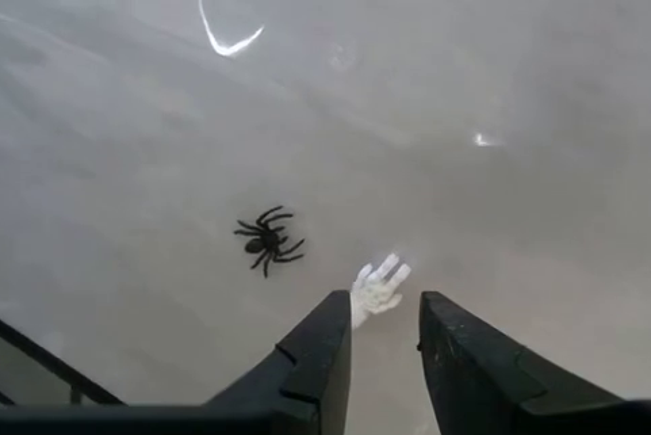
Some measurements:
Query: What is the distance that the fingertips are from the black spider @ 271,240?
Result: 0.094 m
